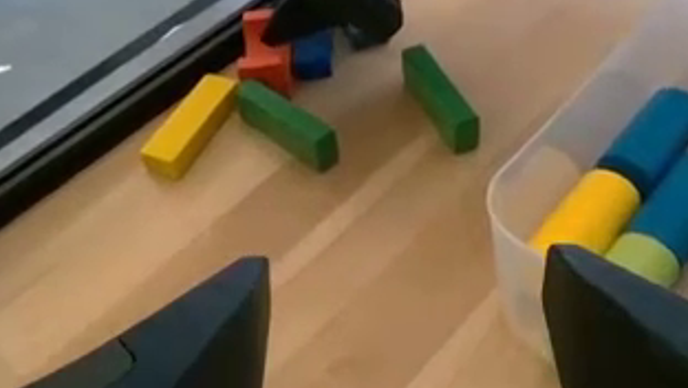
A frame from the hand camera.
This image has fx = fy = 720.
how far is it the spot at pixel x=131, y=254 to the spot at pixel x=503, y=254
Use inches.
Approximately 8.0 in.
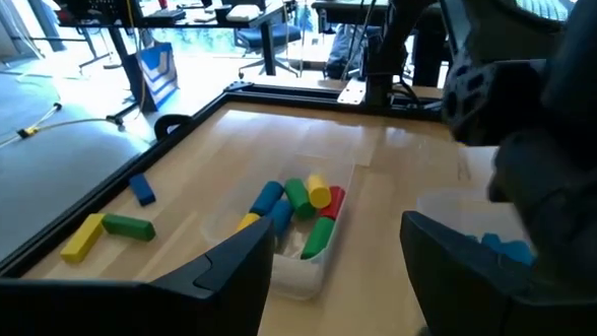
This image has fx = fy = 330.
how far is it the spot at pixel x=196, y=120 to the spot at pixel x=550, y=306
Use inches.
Approximately 28.9 in.
